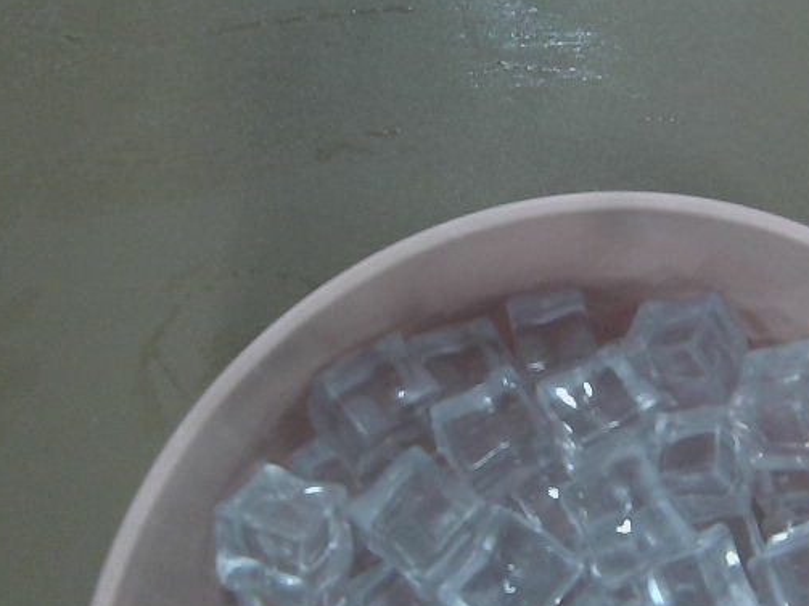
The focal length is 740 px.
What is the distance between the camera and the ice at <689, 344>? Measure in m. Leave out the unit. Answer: 0.180
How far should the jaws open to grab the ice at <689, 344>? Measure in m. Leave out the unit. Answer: 0.027
